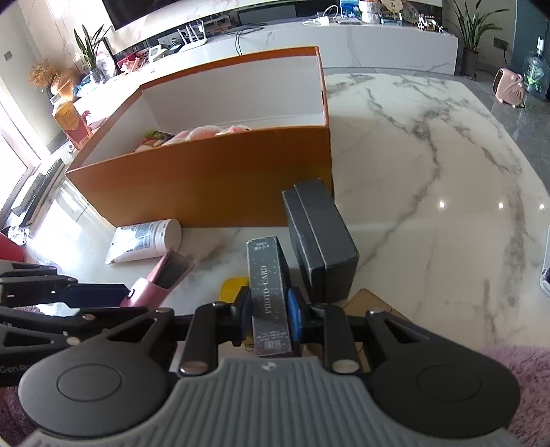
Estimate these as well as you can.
1. What depth does the camera see the grey photo card box at (270, 292) at? (Unit: mm) Format: JSON
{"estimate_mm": 152}
2. What depth does the camera see the dark grey box at (319, 241) at? (Unit: mm) Format: JSON
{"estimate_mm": 163}
3. What depth does the camera see the marble table at (430, 172) at? (Unit: mm) Format: JSON
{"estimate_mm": 270}
